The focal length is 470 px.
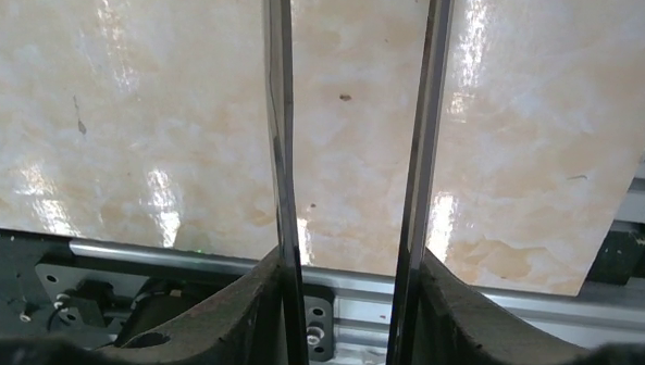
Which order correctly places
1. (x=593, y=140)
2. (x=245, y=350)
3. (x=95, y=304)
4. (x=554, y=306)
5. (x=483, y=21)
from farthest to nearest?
(x=95, y=304) > (x=554, y=306) > (x=593, y=140) > (x=483, y=21) > (x=245, y=350)

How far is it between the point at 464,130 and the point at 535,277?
0.358 ft

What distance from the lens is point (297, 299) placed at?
0.401 ft

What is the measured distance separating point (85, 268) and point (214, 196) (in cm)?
11.7

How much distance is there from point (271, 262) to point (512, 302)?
212 millimetres

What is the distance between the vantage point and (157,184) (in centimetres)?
27.3

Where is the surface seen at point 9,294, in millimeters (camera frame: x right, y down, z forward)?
(-225, 81, 358)

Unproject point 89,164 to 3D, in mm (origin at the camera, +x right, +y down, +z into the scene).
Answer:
(-129, -10, 274)

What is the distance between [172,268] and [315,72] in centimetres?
17.1

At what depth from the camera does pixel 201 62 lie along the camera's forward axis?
22.2 centimetres

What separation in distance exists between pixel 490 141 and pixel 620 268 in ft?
0.444

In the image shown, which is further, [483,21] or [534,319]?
[534,319]

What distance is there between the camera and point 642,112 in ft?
0.640

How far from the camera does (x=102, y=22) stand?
0.220 m

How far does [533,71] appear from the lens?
0.637ft

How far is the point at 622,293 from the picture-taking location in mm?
271

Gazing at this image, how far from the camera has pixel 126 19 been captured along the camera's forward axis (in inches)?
8.52

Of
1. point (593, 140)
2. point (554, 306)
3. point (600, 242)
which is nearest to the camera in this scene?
point (593, 140)

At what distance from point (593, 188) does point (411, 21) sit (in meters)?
0.124

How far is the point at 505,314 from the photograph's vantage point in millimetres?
85

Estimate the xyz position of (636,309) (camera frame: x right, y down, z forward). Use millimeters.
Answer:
(188, 76, 263)

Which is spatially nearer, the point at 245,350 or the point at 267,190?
the point at 245,350

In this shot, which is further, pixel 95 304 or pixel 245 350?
pixel 95 304
